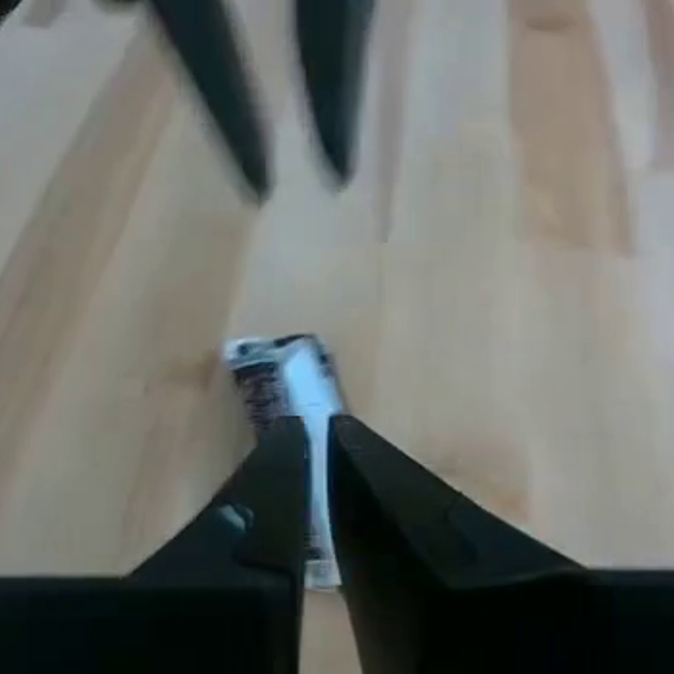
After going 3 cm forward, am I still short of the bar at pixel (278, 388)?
Yes
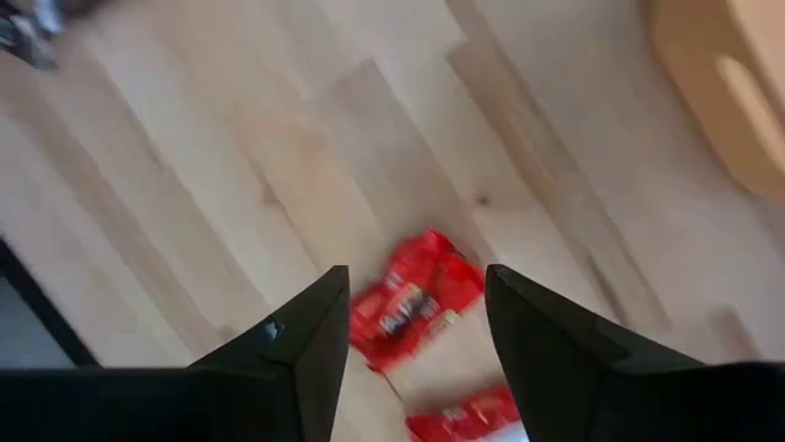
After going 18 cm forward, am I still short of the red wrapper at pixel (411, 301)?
No
